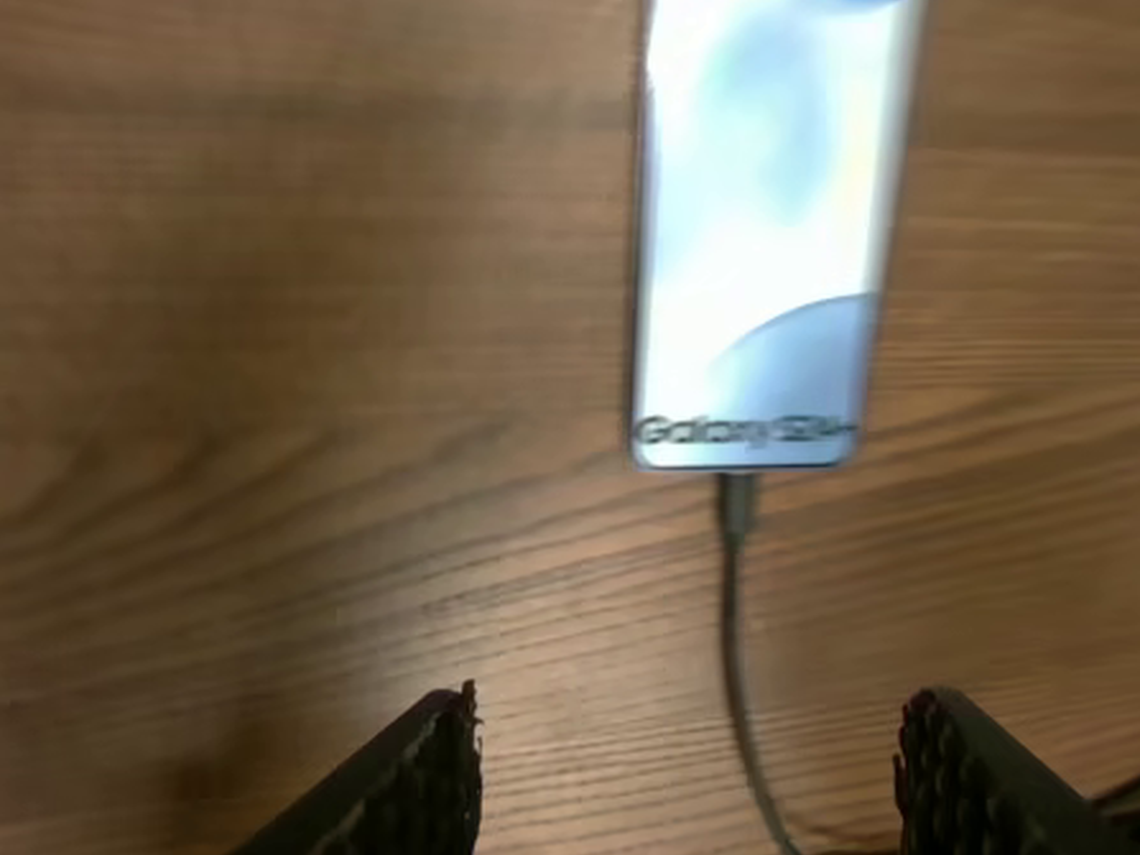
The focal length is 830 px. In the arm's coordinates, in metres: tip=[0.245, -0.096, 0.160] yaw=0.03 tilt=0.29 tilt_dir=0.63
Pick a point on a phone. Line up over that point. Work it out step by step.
Phone: pixel (779, 57)
Going straight down, the gripper lands at: (528, 398)
Gap right in the image ≈ 0.070 m
Gap up in the image ≈ 0.096 m
Image right, in the arm's axes = (cos(yaw), sin(yaw)) = (cos(0.03), sin(0.03)) = (1.000, 0.030)
Image up, in the arm's axes = (-sin(yaw), cos(yaw)) = (-0.030, 1.000)
Move = gap right · image right + gap up · image up = 0.070 · (1.000, 0.030) + 0.096 · (-0.030, 1.000) = (0.067, 0.098) m
New position = tip + move = (0.245, -0.096) + (0.067, 0.098) = (0.312, 0.002) m
Length of the move = √(0.067² + 0.098²) = 0.119 m
Lined up before moving (within 0.02 m)? 0.119 ≥ 0.02, so no
